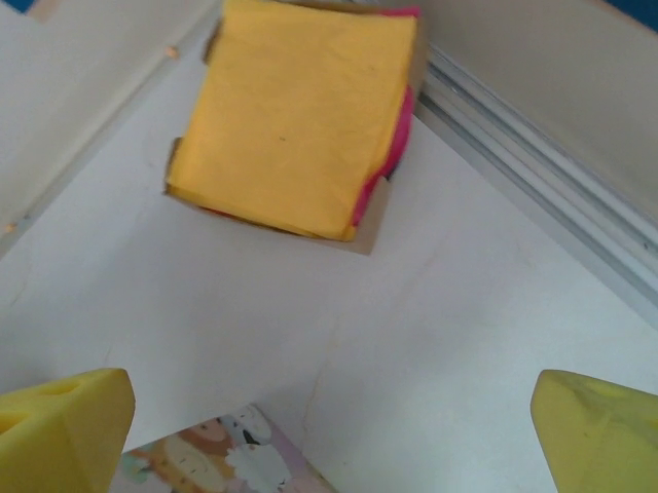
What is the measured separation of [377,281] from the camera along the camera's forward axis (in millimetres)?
368

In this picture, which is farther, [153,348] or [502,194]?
[153,348]

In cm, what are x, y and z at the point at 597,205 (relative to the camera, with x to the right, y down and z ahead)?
(22.9, -3.4, 33.8)

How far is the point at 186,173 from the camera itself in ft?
1.297

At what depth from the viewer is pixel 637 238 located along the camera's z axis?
0.327 m

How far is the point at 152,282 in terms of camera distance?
449mm

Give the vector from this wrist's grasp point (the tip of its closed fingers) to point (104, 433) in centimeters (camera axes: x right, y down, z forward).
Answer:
(-4.8, 0.6, -1.0)

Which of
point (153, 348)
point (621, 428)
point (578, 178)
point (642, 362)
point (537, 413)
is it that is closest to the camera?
point (621, 428)

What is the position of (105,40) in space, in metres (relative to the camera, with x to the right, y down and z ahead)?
(-0.256, -0.238, 0.461)

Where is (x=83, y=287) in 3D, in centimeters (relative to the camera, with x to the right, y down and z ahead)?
(-29.2, 4.9, 48.1)

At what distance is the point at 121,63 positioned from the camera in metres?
0.491

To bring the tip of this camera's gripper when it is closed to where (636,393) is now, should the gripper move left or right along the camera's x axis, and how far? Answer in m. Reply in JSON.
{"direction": "right", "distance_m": 0.059}

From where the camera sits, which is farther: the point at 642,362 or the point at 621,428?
the point at 642,362

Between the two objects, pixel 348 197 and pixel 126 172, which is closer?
pixel 348 197

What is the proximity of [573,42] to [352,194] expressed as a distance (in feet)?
0.606

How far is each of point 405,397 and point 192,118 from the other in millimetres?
334

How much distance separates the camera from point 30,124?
476 millimetres

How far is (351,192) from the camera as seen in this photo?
1.109ft

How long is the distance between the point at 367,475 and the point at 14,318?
0.475m

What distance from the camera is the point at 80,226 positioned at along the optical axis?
499mm

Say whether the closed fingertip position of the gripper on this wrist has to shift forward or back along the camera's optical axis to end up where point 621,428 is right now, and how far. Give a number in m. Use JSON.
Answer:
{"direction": "back", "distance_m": 0.027}

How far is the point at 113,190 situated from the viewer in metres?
0.491

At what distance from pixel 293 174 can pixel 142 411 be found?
0.982ft

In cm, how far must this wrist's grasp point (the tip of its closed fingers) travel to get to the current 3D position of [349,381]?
28.2

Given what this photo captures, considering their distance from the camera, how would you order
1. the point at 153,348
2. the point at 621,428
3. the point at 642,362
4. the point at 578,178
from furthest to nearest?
1. the point at 153,348
2. the point at 578,178
3. the point at 642,362
4. the point at 621,428

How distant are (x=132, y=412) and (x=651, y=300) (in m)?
0.364

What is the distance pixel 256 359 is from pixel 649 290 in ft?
1.113
